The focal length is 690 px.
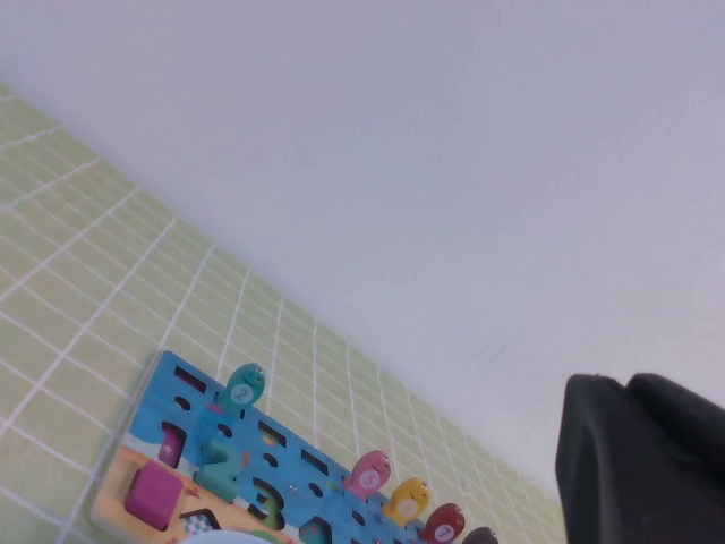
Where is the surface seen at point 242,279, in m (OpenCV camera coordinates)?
(-0.130, 0.000, 0.739)

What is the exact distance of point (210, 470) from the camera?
39.5 centimetres

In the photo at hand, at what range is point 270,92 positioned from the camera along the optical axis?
2.363 ft

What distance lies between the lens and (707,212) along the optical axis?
80.4cm

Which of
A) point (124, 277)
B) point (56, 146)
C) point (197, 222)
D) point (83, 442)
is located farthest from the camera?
point (197, 222)

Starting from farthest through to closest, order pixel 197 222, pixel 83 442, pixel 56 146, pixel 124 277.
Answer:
pixel 197 222 → pixel 56 146 → pixel 124 277 → pixel 83 442

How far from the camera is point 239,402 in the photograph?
1.569 feet

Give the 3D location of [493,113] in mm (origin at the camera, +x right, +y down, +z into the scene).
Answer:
(139, -178, 746)

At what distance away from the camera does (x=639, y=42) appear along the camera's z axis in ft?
2.39

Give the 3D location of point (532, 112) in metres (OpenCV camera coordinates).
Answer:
(0.182, -0.180, 0.748)

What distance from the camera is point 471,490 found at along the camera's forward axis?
730 mm

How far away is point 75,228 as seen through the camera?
55.6cm

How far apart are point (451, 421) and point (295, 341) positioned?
0.27 m

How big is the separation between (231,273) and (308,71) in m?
0.23

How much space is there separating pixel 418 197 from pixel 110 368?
0.43 m

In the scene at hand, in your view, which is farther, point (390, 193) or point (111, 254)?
point (390, 193)

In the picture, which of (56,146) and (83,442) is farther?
(56,146)

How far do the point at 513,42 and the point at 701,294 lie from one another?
0.39m

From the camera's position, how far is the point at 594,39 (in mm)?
723

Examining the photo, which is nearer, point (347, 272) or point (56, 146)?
point (56, 146)

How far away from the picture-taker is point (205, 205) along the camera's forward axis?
2.489 ft

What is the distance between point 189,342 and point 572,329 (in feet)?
1.66

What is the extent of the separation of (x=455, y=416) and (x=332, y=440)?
33.5 cm
